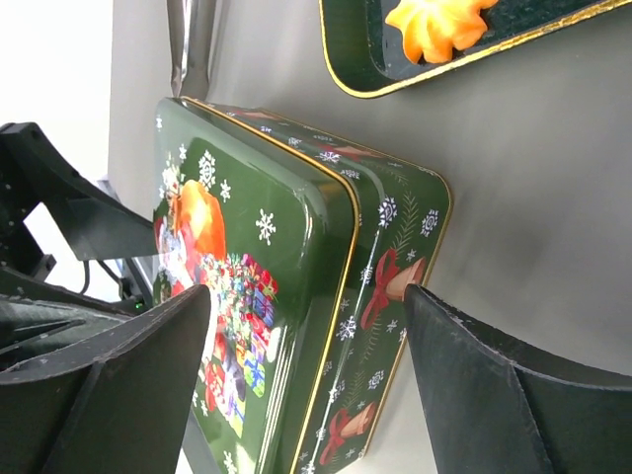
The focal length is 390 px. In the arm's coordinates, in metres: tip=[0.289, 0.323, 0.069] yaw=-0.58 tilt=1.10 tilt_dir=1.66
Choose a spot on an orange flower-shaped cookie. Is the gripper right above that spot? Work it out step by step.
Orange flower-shaped cookie: pixel (439, 22)
Going straight down, the gripper lands at: (306, 292)
Error right in the picture ~ 0.030 m
Error up in the picture ~ 0.101 m
Picture right, in the arm's axes = (cos(yaw), sin(yaw)) = (cos(-0.58), sin(-0.58)) = (0.836, -0.548)
Picture up, in the arm's axes = (-sin(yaw), cos(yaw)) = (0.548, 0.836)
Move = error right * picture right + error up * picture up = 0.030 * (0.836, -0.548) + 0.101 * (0.548, 0.836) = (0.080, 0.068) m
Target = tip + move = (0.289, 0.323) + (0.080, 0.068) = (0.369, 0.391) m
Length of the move = sqrt(0.080**2 + 0.068**2) = 0.105 m
Lined up (within 0.02 m)? 0.105 >= 0.02, so no
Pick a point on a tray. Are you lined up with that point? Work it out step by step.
Tray: pixel (336, 69)
Going straight down, the gripper lands at: (306, 292)
Error right in the picture ~ -0.014 m (measured parallel to the ground, though from here the point appears right of the landing spot)
Error up in the picture ~ 0.092 m
Picture right, in the arm's axes = (cos(yaw), sin(yaw)) = (cos(-0.58), sin(-0.58)) = (0.836, -0.548)
Picture up, in the arm's axes = (-sin(yaw), cos(yaw)) = (0.548, 0.836)
Move = error right * picture right + error up * picture up = -0.014 * (0.836, -0.548) + 0.092 * (0.548, 0.836) = (0.039, 0.085) m
Target = tip + move = (0.289, 0.323) + (0.039, 0.085) = (0.328, 0.408) m
Length of the move = sqrt(0.039**2 + 0.085**2) = 0.094 m
Lined up (within 0.02 m)? 0.094 >= 0.02, so no
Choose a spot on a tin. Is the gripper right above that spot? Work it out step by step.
Tin: pixel (297, 297)
Going straight down, the gripper lands at: (306, 292)
Error right in the picture ~ 0.014 m (measured parallel to the ground, though from here the point appears left of the landing spot)
Error up in the picture ~ 0.003 m
Picture right, in the arm's axes = (cos(yaw), sin(yaw)) = (cos(-0.58), sin(-0.58)) = (0.836, -0.548)
Picture up, in the arm's axes = (-sin(yaw), cos(yaw)) = (0.548, 0.836)
Move = error right * picture right + error up * picture up = 0.014 * (0.836, -0.548) + 0.003 * (0.548, 0.836) = (0.013, -0.005) m
Target = tip + move = (0.289, 0.323) + (0.013, -0.005) = (0.302, 0.318) m
Length of the move = sqrt(0.013**2 + (-0.005)**2) = 0.014 m
Lined up (within 0.02 m)? 0.014 < 0.02, so yes
